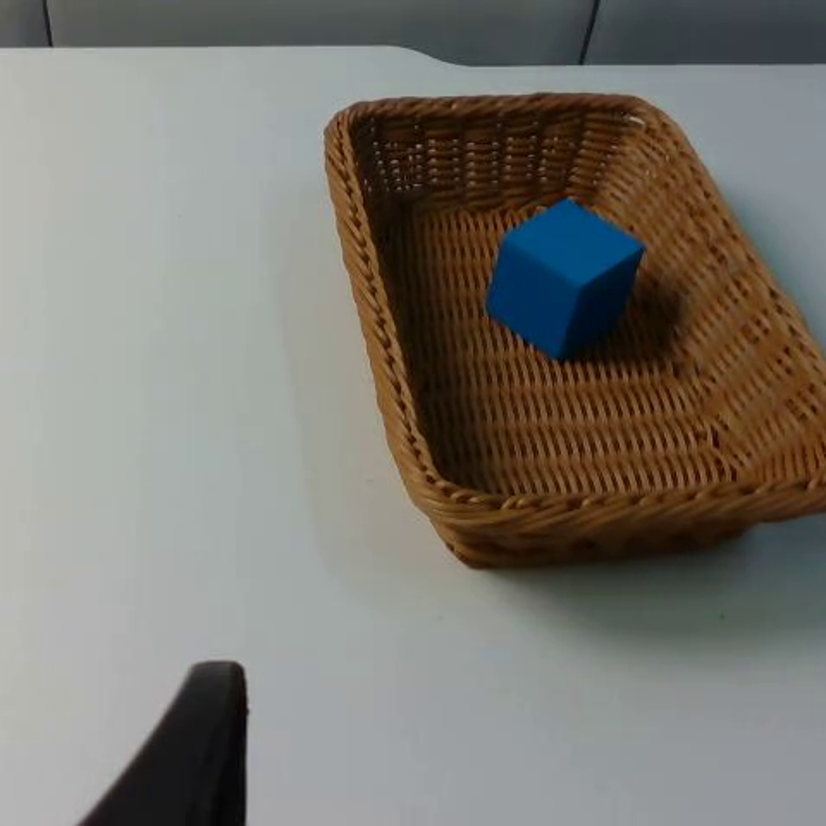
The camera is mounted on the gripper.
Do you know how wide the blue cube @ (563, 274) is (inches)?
Around 2.9 in across.
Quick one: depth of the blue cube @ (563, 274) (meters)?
I'd estimate 0.513 m.
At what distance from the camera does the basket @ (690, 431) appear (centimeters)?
About 52.2 cm from the camera.
